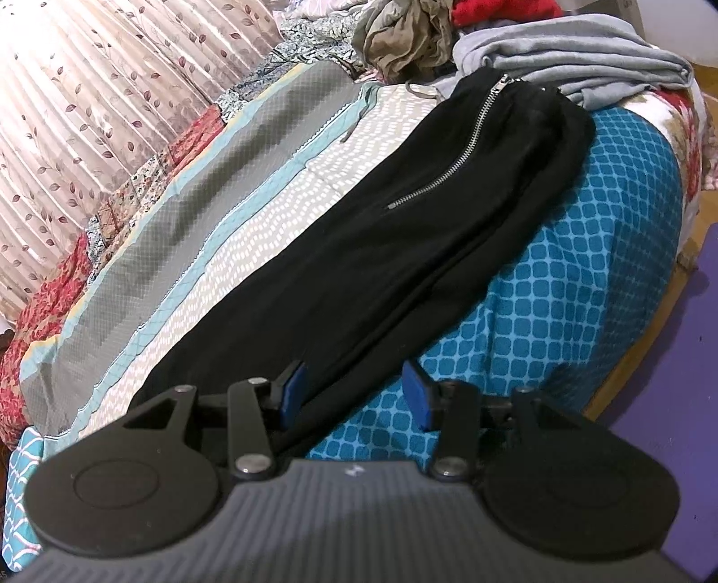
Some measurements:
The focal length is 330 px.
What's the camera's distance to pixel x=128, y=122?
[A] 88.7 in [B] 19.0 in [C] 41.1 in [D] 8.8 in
[C] 41.1 in
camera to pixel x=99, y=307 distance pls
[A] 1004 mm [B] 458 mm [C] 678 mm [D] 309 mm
[C] 678 mm
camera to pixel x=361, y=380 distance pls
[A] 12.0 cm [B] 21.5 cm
[B] 21.5 cm
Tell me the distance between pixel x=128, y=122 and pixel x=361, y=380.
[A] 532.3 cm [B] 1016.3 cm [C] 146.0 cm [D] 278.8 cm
[C] 146.0 cm
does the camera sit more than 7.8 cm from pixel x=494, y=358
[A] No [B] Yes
[B] Yes
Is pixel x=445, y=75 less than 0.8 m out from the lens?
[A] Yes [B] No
[A] Yes
